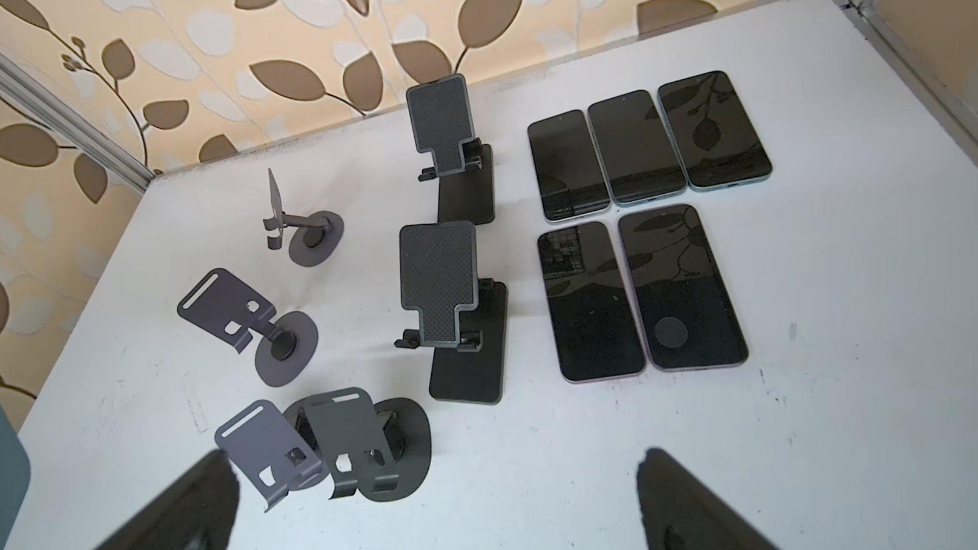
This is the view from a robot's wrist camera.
How deep is the round stands near (244, 308) relative to the fingertips, in the gripper's pointing direction?
(1) 111 cm (2) 58 cm (3) 16 cm (4) 30 cm
(4) 30 cm
left shift needed to align gripper with the round stands near (244, 308)?
(1) Yes (2) No
(1) Yes
